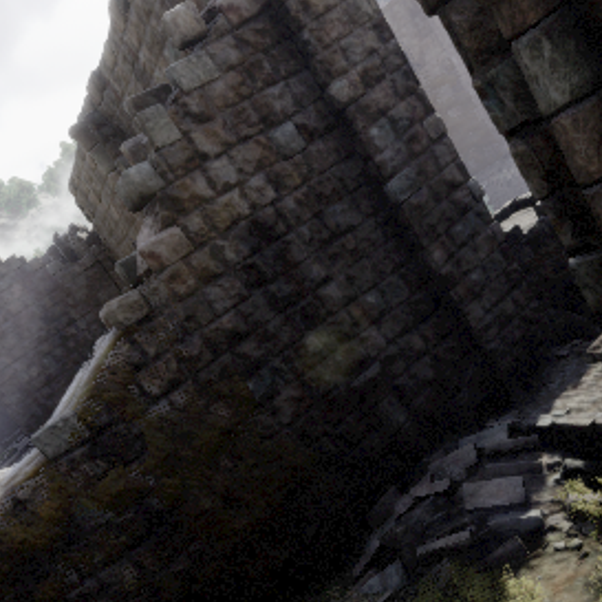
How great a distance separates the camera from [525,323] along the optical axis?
1074 cm

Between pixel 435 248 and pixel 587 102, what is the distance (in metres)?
4.93

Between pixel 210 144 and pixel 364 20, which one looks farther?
pixel 364 20

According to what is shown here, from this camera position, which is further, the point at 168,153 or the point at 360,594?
the point at 168,153

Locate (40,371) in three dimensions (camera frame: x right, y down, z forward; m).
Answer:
(-9.20, 2.75, 27.16)

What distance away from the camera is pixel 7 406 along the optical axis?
87.5 feet

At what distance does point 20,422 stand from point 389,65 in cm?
2124

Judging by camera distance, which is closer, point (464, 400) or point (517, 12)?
point (517, 12)

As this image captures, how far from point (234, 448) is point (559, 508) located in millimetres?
4151

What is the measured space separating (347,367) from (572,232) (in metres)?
4.23

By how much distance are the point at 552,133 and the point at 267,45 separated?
16.5 feet

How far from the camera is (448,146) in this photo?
416 inches

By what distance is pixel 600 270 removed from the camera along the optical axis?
637 centimetres

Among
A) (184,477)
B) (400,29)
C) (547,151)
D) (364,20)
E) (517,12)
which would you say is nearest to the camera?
(517,12)

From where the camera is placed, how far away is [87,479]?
28.1 feet

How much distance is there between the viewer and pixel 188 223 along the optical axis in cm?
944

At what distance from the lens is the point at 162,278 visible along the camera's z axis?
363 inches

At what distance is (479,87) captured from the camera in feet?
21.2

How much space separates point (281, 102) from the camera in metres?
10.0

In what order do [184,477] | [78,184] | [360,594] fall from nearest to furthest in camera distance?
[360,594], [184,477], [78,184]

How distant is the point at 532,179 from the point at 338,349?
420cm

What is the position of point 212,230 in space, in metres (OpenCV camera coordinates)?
(-1.06, -0.83, 9.53)

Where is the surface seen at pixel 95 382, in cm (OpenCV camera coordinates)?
(-238, 102, 880)
